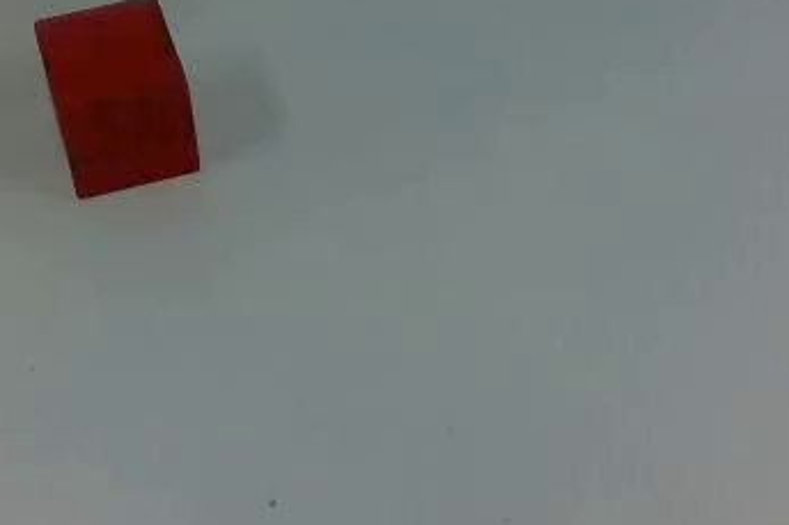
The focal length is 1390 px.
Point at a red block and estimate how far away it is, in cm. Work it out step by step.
Location: (115, 72)
Opposite edges: (99, 8), (143, 184)
Apparent span = √((143 − 99)² + (184 − 8)²) = 181 px
Real span ≈ 6.6 cm
Distance from the camera = focal length × real span / apparent span = 1390 × 6.6 / 181 = 50.7 cm
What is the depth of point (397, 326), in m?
0.48
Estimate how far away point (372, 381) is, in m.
0.46
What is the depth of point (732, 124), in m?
0.54
